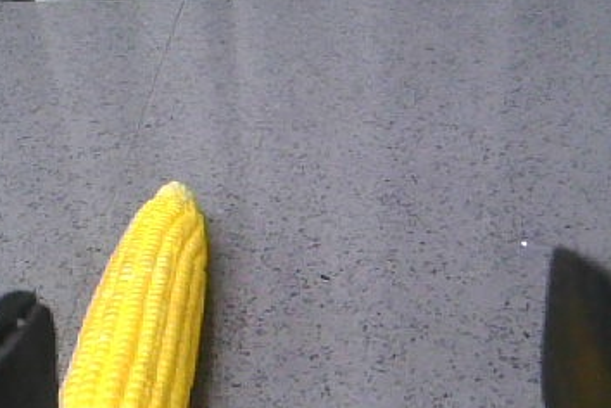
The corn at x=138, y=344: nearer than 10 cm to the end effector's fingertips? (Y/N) N.
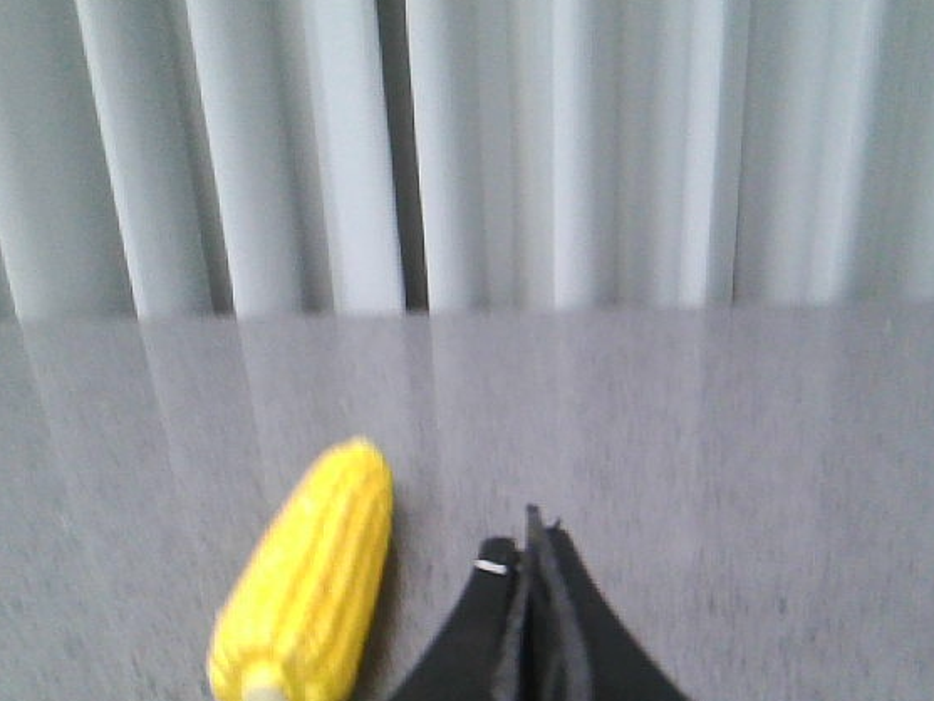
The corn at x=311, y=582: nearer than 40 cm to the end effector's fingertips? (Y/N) Y.
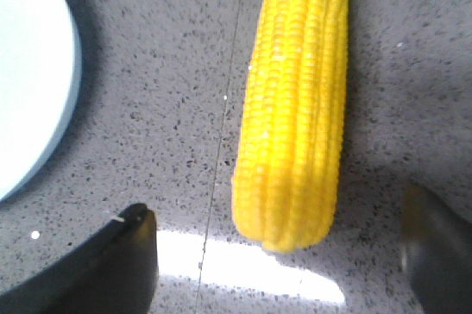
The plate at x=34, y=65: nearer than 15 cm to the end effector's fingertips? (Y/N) N.
